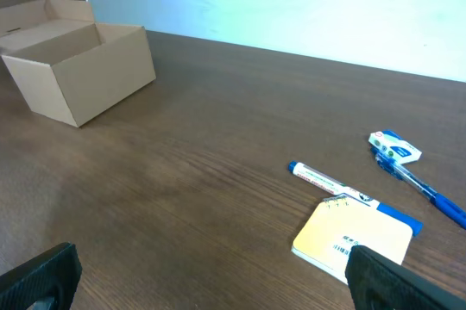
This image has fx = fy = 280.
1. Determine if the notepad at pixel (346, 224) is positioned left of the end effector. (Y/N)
N.
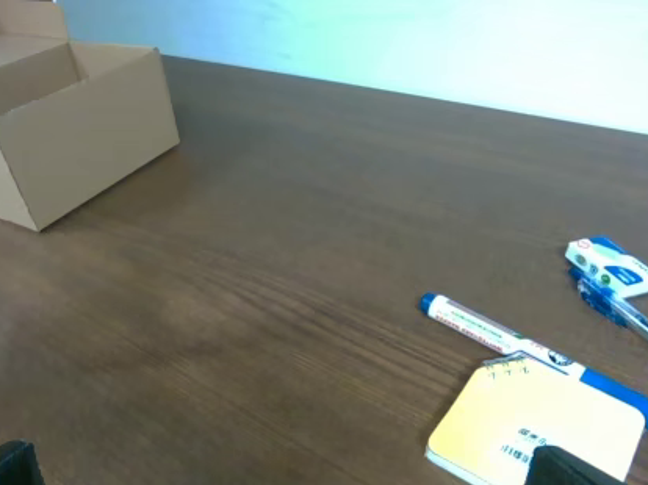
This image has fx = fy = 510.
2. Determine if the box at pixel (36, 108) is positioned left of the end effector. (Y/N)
Y.
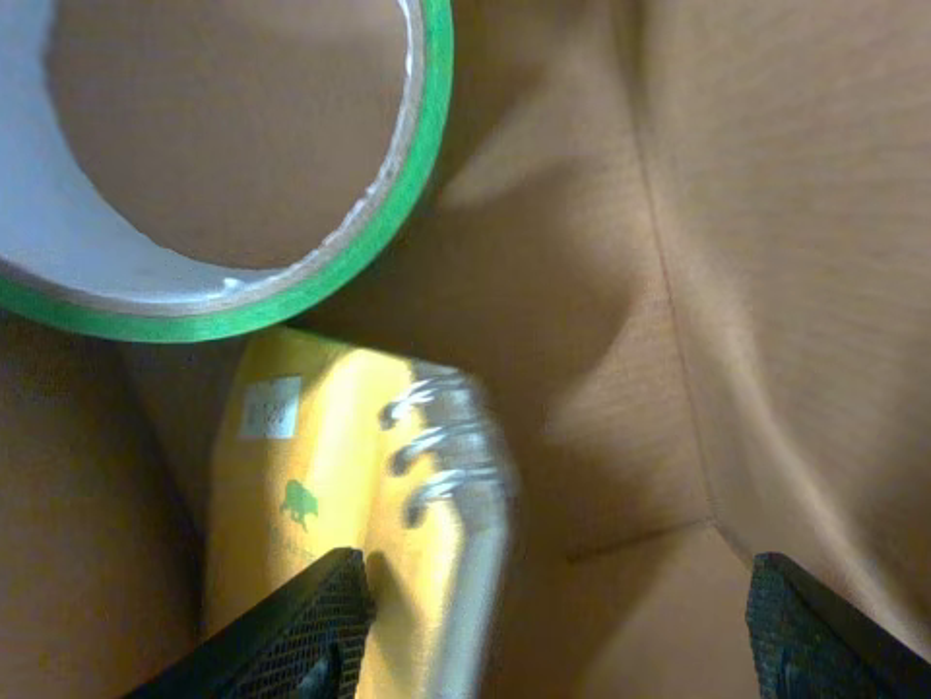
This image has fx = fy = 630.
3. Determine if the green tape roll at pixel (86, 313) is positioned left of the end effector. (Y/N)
Y.
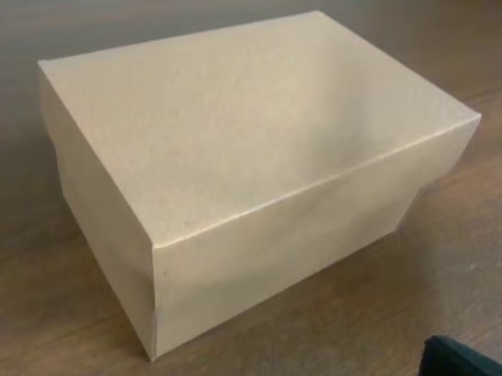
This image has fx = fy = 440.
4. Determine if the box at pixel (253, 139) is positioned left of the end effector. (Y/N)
N.
